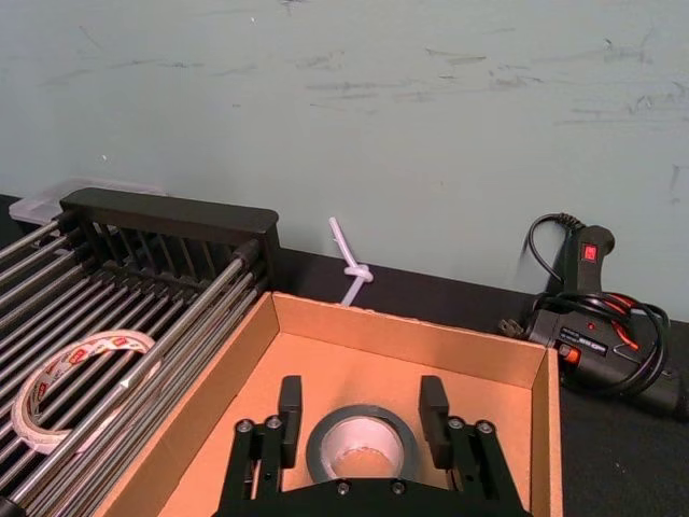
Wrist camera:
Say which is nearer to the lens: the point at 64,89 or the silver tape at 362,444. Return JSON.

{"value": "silver tape at 362,444"}

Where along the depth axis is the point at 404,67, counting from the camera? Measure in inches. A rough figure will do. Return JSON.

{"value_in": 12}

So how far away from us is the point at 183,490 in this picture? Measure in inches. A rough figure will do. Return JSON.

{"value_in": 9}

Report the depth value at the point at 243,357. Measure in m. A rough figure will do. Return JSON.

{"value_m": 0.29}

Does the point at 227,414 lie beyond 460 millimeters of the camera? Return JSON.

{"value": false}

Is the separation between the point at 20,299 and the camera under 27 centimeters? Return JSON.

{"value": false}

